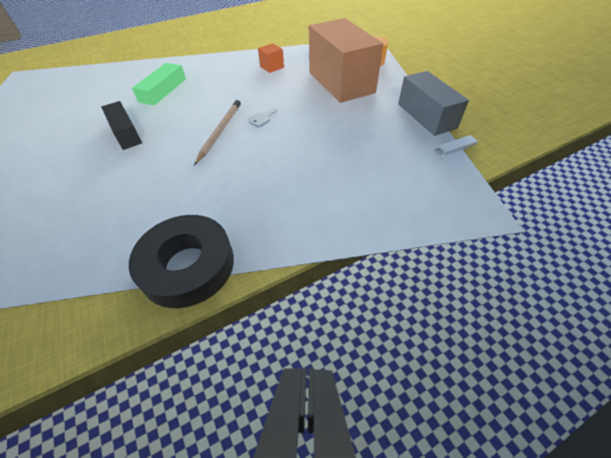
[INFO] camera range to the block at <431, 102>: 33.0 centimeters
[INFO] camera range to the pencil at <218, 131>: 34.6 centimeters
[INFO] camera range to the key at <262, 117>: 36.6 centimeters
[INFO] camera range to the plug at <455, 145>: 32.3 centimeters
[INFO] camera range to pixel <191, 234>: 24.3 centimeters
